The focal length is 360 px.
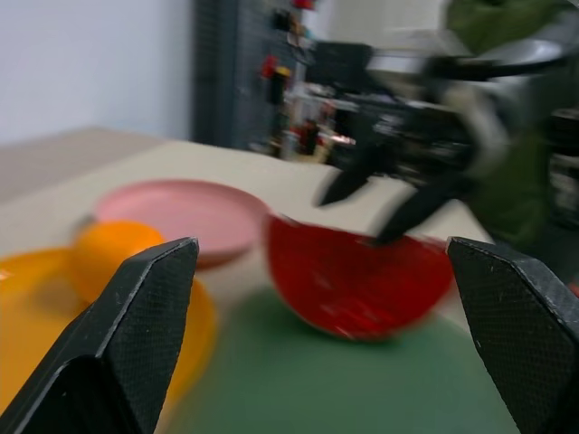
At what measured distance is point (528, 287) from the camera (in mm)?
67

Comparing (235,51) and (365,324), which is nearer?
(365,324)

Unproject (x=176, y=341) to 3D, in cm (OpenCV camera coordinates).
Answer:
(-2.6, 2.9, 8.3)

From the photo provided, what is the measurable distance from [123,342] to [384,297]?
0.234 metres

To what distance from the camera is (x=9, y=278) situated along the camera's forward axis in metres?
0.269

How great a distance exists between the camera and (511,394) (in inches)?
2.85

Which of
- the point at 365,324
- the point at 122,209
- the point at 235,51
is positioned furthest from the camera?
the point at 235,51

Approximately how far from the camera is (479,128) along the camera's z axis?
22.5cm

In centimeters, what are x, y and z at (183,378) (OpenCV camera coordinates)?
(-6.5, 9.8, 21.6)

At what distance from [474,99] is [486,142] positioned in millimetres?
28

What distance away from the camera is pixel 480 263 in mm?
84

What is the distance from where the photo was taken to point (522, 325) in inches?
2.72

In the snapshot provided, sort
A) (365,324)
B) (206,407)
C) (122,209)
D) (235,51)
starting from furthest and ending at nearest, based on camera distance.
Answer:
(235,51) > (122,209) > (365,324) > (206,407)

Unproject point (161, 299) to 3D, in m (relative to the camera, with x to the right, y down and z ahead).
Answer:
(-0.027, 0.017, 0.076)

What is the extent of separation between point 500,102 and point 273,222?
17.9 centimetres

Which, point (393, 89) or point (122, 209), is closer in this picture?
point (393, 89)

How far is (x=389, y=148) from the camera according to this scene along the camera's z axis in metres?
0.268

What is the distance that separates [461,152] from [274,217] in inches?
5.46

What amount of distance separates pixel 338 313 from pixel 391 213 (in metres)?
0.091

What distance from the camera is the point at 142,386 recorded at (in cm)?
6.6

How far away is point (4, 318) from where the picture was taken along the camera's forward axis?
0.241 meters

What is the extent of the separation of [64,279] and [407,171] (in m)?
0.283

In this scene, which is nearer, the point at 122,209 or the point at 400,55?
the point at 400,55
